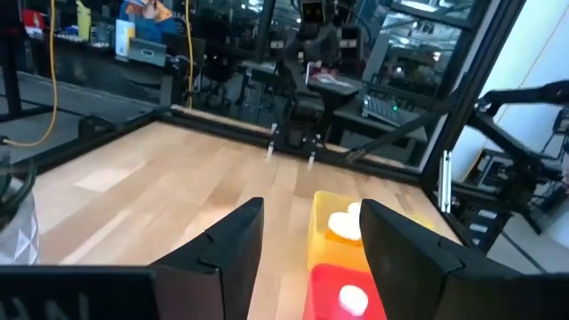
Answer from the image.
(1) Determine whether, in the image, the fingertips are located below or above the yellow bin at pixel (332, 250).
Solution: Above.
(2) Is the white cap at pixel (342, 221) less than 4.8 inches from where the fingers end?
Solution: No.
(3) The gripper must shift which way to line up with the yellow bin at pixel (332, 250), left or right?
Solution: right
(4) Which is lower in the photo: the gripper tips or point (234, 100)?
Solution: The gripper tips.
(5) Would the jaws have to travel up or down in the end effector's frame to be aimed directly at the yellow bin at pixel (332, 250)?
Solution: down
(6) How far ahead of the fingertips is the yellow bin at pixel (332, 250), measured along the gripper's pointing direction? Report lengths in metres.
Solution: 0.188
